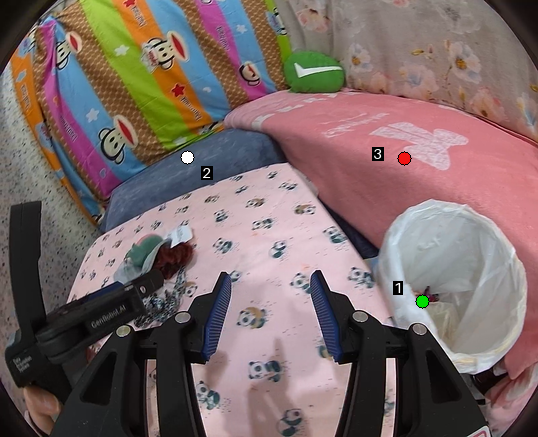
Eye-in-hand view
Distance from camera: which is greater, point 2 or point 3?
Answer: point 2
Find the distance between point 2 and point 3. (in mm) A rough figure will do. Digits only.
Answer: 816
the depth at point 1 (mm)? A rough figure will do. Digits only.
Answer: 350
